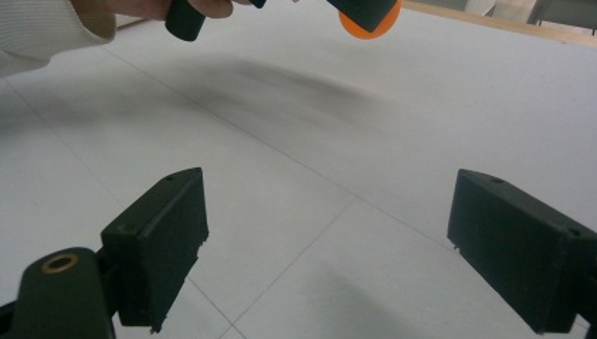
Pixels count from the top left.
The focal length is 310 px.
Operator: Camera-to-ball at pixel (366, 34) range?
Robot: 19.8 cm
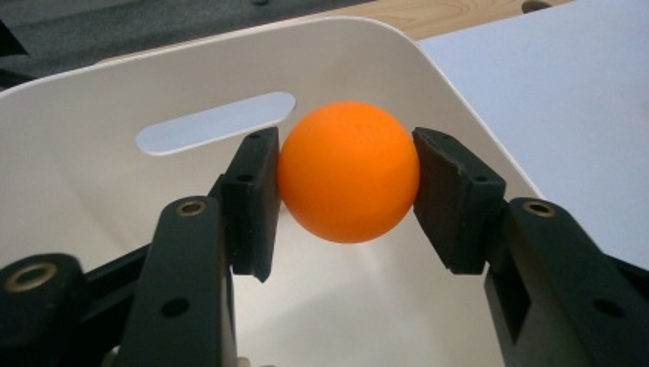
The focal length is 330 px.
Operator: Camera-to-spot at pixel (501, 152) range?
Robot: 11.8 cm
